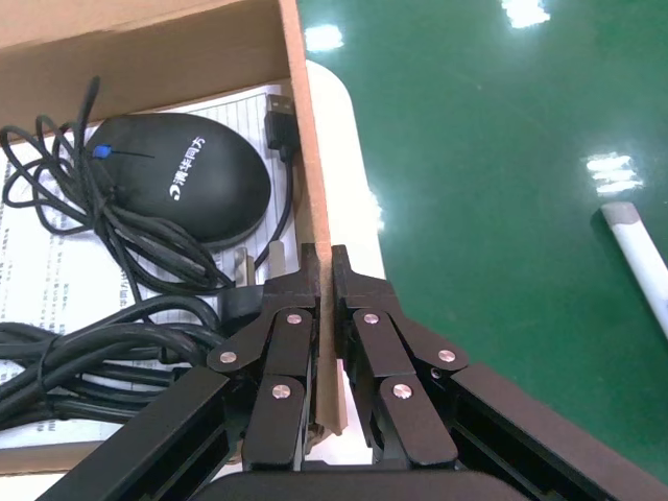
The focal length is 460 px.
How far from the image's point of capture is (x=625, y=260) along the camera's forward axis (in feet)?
2.833

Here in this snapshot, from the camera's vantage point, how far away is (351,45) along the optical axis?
3.453 ft

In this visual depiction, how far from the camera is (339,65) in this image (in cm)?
103.3

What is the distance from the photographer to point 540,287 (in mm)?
844

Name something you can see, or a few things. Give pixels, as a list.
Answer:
- thicker coiled black cable (32, 364)

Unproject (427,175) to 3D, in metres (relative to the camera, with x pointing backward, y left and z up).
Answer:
(-0.929, -0.185, 0.149)

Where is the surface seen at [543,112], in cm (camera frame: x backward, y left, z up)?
(-98.1, -43.4, 28.8)

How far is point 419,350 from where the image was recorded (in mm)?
103

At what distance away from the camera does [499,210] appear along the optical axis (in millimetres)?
900

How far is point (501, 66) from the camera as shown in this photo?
3.366 ft

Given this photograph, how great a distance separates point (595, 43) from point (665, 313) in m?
0.611

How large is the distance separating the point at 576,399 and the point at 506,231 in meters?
0.312

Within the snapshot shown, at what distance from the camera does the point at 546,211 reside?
89.8 centimetres

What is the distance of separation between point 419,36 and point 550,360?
748 mm

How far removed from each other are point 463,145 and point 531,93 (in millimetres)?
201
